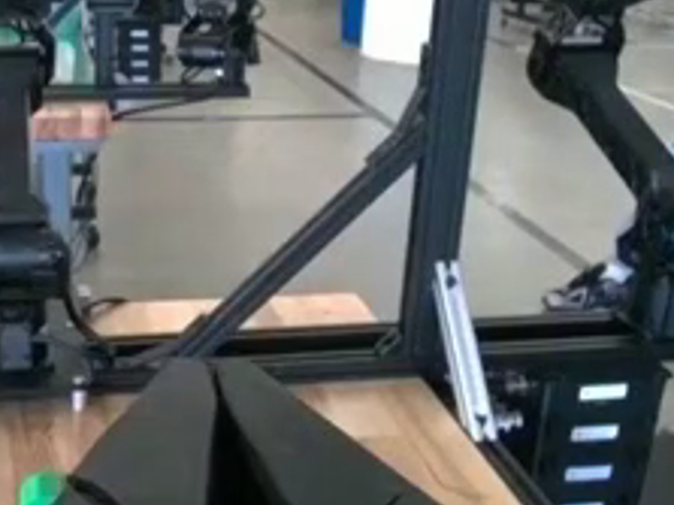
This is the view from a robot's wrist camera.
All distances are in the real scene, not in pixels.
<question>The point at [406, 34] and the point at [569, 488]: distance?</question>
<answer>Looks like 459 centimetres.</answer>
<question>what's the gap in depth from the point at [219, 421] to the point at [406, 34]</question>
<answer>Something like 528 centimetres.</answer>
<question>I want to know how far the point at [569, 488] is from the camera.</question>
<answer>I'd estimate 100 centimetres.</answer>
<question>Which is the far one, the point at [249, 149] or the point at [633, 264]?</question>
<answer>The point at [249, 149] is farther.</answer>
